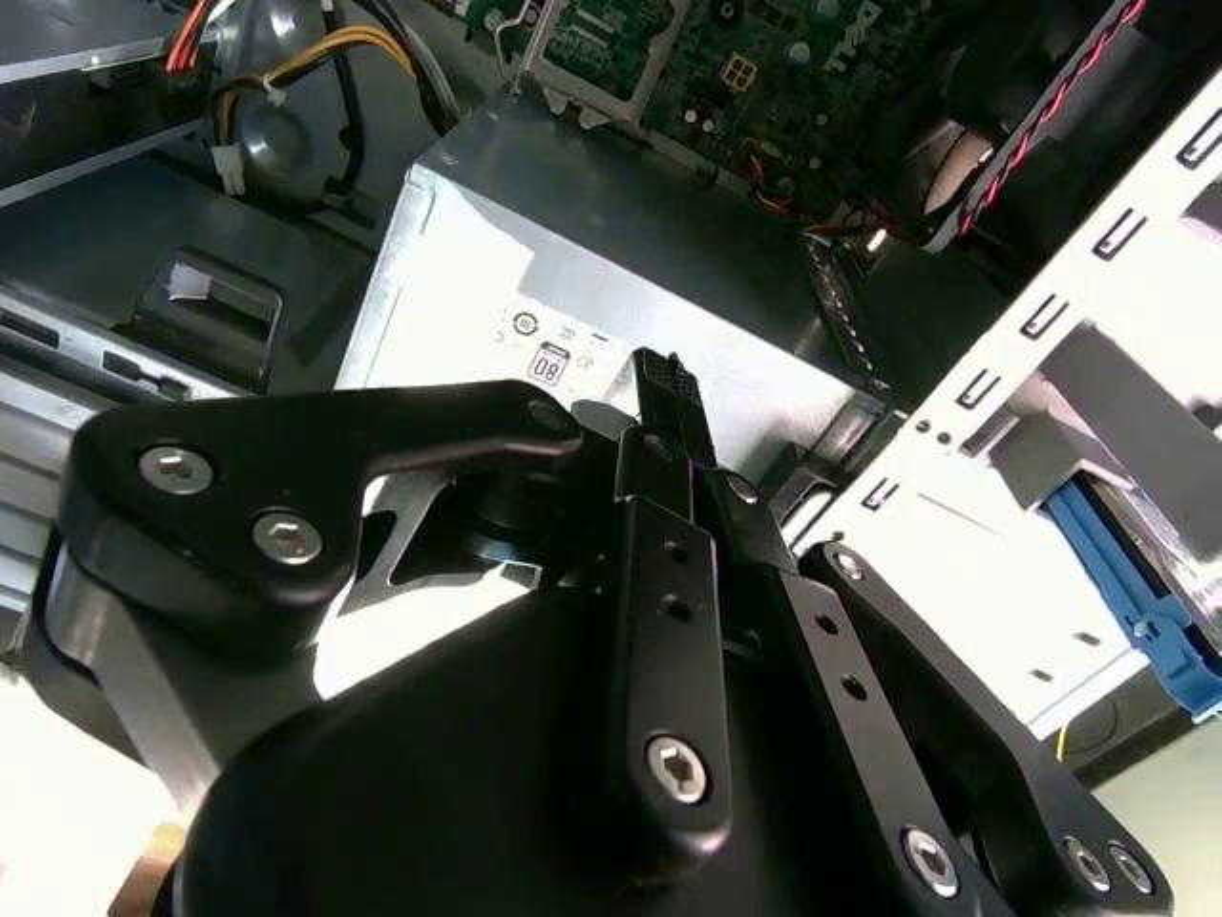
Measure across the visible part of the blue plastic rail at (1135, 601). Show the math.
Real span ≈ 2.3 cm
Opposite edges: (1114, 616), (1164, 581)
Apparent span = √((1164 − 1114)² + (616 − 581)²) = 61 px
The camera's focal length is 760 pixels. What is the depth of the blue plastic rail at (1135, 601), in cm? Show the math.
Distance from the camera = focal length × real span / apparent span = 760 × 2.3 / 61 = 28.7 cm
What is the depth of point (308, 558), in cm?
7.2
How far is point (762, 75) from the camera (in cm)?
28.4
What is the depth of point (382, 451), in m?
0.09
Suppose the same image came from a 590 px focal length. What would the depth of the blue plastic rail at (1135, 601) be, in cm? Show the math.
Distance from the camera = focal length × real span / apparent span = 590 × 2.3 / 61 = 22.2 cm
